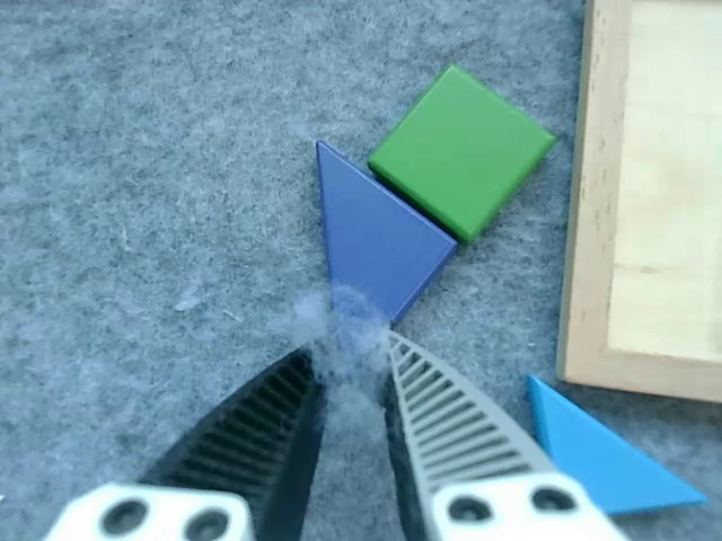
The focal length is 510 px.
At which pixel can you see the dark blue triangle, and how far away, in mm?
(373, 242), 128 mm

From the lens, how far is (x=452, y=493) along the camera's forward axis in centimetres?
7.2

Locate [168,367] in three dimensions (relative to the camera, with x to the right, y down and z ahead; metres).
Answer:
(-0.052, 0.026, 0.139)

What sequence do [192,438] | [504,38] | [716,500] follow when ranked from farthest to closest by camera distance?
1. [504,38]
2. [716,500]
3. [192,438]

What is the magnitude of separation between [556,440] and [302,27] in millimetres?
131

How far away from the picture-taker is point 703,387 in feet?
0.39

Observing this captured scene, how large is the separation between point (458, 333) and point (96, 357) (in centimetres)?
9.9

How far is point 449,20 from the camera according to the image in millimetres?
146

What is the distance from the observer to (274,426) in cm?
9.8

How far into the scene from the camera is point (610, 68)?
132mm

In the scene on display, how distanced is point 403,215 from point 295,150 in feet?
0.13

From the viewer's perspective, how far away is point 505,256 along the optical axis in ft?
0.44

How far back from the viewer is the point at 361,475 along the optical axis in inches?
5.15

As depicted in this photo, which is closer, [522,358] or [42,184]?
[522,358]

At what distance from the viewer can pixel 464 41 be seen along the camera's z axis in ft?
0.47

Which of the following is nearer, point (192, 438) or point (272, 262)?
point (192, 438)

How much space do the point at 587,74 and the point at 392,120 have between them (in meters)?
0.05

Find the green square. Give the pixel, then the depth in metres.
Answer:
(463,151), 0.129 metres

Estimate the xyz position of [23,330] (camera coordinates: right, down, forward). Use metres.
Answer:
(-0.096, 0.017, 0.145)
